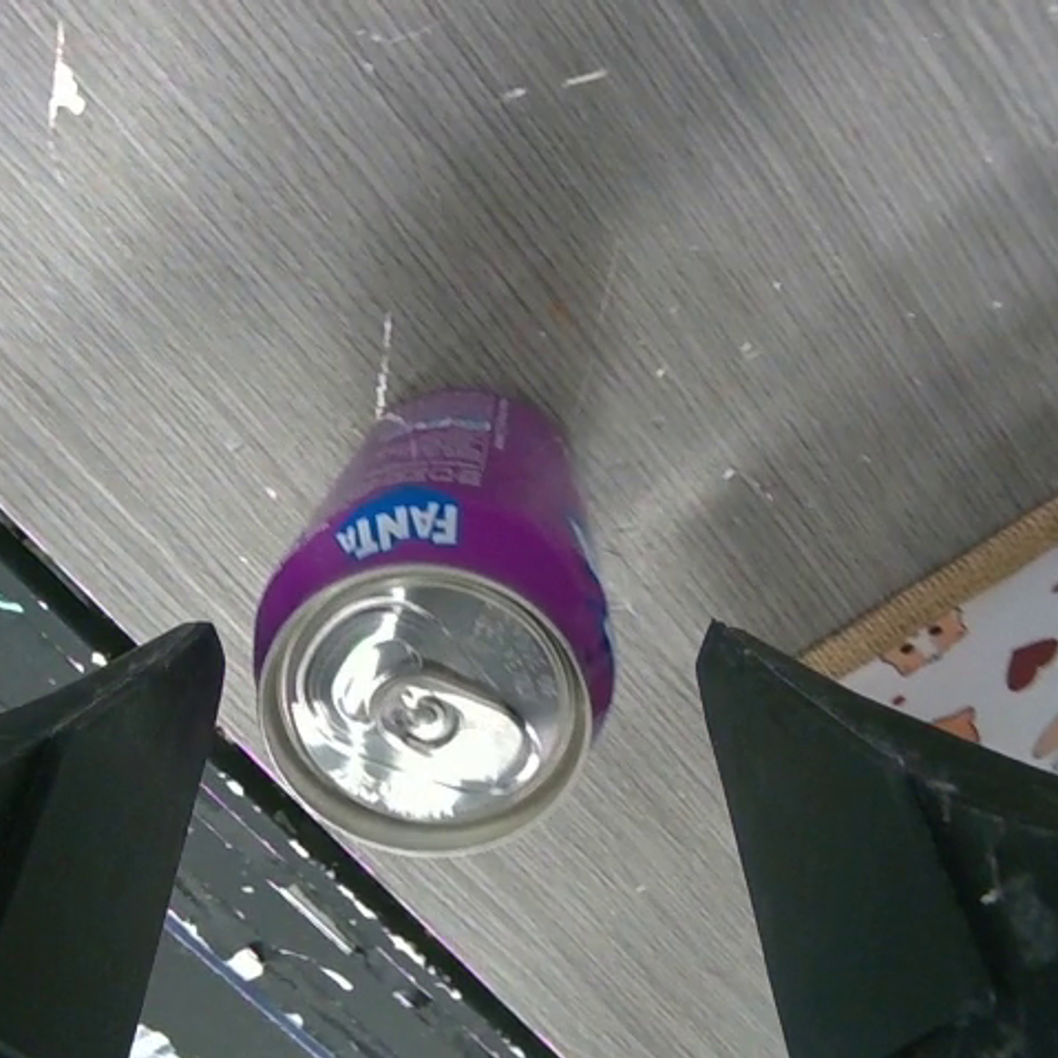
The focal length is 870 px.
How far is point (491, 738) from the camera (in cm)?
14.0
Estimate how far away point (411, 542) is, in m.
0.135
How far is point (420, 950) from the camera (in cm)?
30.9
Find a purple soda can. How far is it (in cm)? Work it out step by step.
Pixel: (438, 663)
Edge pixels: (254, 647), (606, 600)
Apparent size = sqrt((606 - 254)^2 + (647 - 600)^2) = 355 px
True size: about 5.9 cm
Distance = focal length * true size / apparent size = 870 * 5.9 / 355 = 14.5 cm
